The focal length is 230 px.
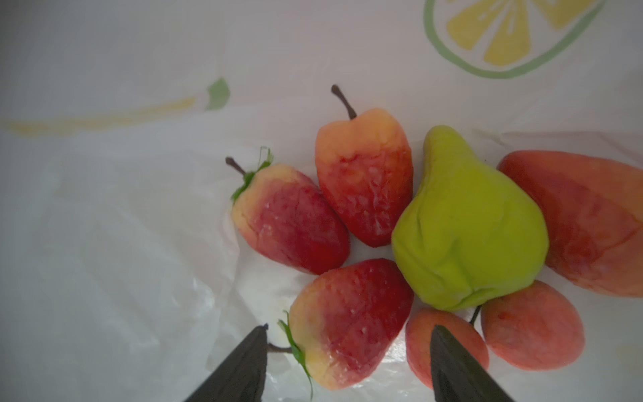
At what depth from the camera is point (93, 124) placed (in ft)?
0.713

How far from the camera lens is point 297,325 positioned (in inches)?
4.16

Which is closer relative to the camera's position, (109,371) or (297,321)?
(297,321)

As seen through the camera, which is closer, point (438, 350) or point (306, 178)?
point (438, 350)

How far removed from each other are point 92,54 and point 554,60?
0.391 m

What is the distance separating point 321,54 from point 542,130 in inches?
6.09

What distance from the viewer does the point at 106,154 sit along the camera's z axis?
0.691 ft

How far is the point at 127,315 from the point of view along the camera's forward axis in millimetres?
193

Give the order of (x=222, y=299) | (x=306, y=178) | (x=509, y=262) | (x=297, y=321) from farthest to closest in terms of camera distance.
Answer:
1. (x=222, y=299)
2. (x=306, y=178)
3. (x=297, y=321)
4. (x=509, y=262)

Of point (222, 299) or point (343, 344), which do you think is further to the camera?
point (222, 299)

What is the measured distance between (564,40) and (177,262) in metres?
0.305

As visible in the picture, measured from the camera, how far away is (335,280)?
11.1 centimetres

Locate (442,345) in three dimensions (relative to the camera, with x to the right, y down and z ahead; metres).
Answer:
(0.038, 0.046, 0.079)

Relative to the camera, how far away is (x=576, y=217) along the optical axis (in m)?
0.090

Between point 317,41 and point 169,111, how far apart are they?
0.460 feet

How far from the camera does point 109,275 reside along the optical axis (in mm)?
200

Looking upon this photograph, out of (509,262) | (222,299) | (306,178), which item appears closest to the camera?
(509,262)

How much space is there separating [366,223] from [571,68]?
156 millimetres

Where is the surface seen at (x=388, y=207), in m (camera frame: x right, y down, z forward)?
(0.027, 0.002, 0.110)

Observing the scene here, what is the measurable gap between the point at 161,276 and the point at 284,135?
0.493ft

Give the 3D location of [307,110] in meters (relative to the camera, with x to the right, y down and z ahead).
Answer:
(-0.019, -0.066, 0.170)

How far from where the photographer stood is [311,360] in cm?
10.1

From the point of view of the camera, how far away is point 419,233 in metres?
0.090
